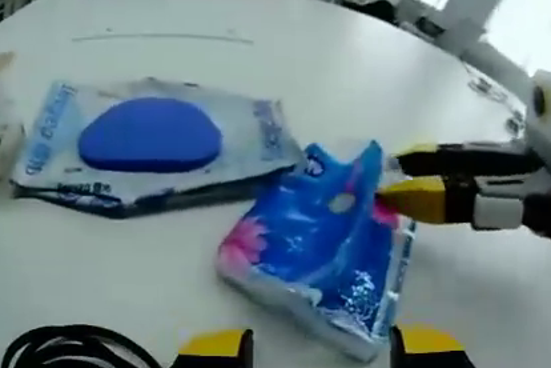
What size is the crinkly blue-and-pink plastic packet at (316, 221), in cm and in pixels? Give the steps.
Physical span ~ 10.9 cm
Edge pixels: (265, 191), (404, 272)
Apparent span = sqrt((404 - 265)**2 + (272 - 191)**2) = 161 px
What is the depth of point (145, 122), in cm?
17.6
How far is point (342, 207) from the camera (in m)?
0.180
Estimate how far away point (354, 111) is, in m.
0.309
